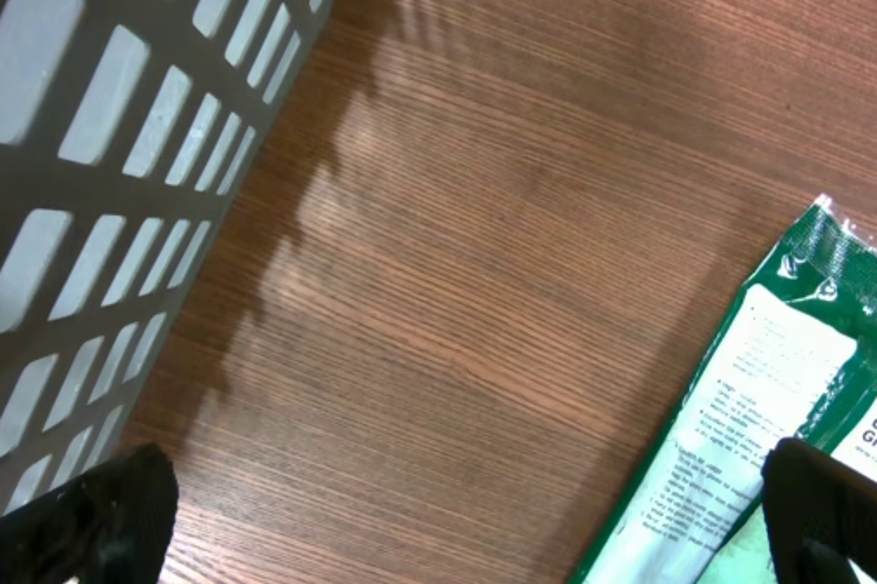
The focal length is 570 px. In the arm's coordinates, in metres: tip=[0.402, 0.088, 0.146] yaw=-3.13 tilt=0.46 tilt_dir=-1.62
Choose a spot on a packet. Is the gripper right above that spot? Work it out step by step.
Packet: pixel (848, 365)
Spot straight below the gripper: (459, 351)
Gap right in the picture ≈ 0.171 m
Gap up in the picture ≈ -0.004 m
Picture right, in the arm's axes = (cos(yaw), sin(yaw)) = (cos(-3.13), sin(-3.13)) = (-1.000, -0.012)
Picture up, in the arm's axes = (-sin(yaw), cos(yaw)) = (0.012, -1.000)
Move = gap right * picture right + gap up * picture up = 0.171 * (-1.000, -0.012) + (-0.004) * (0.012, -1.000) = (-0.171, 0.002) m
New position = tip + move = (0.402, 0.088) + (-0.171, 0.002) = (0.231, 0.090) m
Distance to move = sqrt((-0.171)^2 + 0.002^2) = 0.171 m
Lined up (within 0.02 m)? 0.171 >= 0.02, so no
